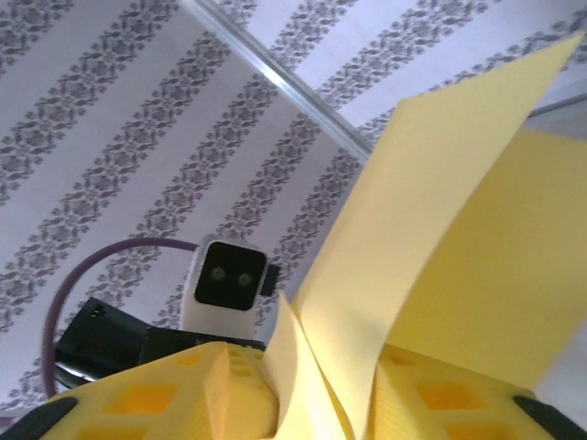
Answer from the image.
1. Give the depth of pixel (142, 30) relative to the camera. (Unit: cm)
Close to 74.2 centimeters.
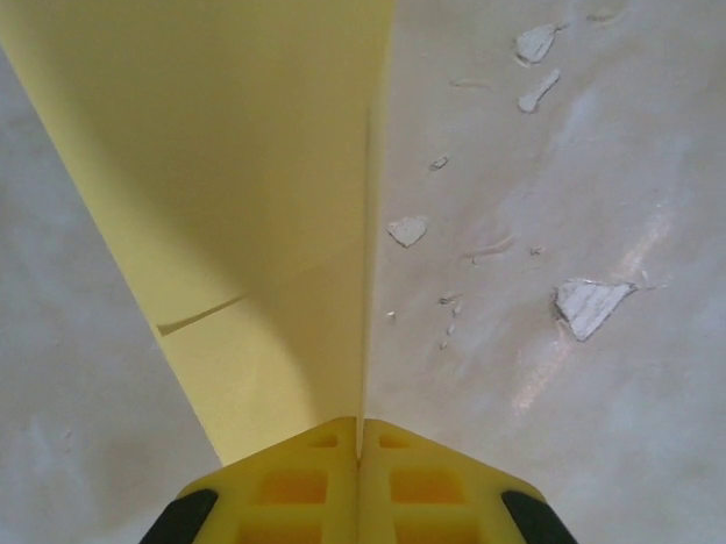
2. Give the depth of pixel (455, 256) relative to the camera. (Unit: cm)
Close to 10.2 centimeters.
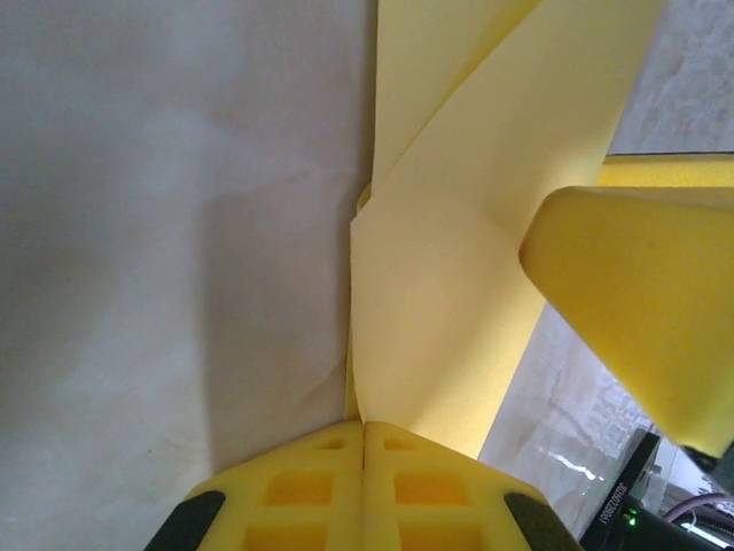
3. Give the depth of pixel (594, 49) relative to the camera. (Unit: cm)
Close to 11.7 centimeters.
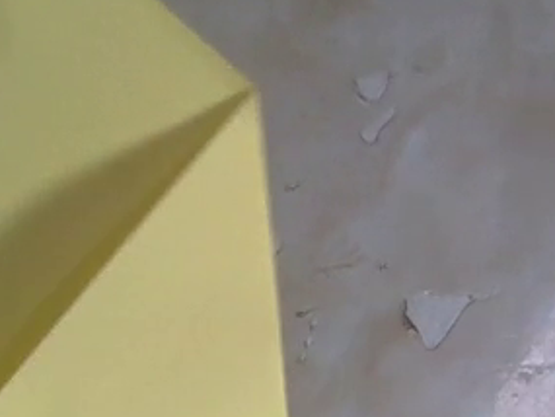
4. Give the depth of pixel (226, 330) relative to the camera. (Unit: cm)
Close to 12.8 centimeters.
